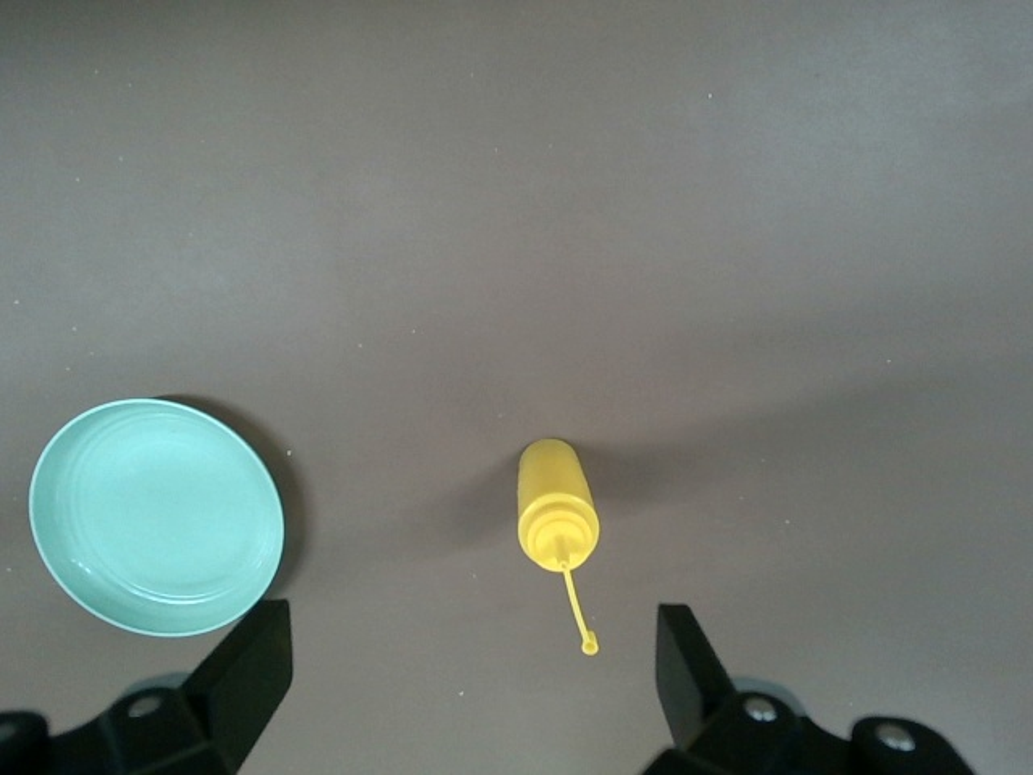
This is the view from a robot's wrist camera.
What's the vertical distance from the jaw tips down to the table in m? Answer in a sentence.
The tips are 0.333 m up.
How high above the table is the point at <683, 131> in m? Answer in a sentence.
Its height is 0.000 m.
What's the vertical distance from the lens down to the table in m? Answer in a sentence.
It's 0.482 m up.
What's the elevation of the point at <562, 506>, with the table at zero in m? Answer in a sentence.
Its height is 0.139 m.
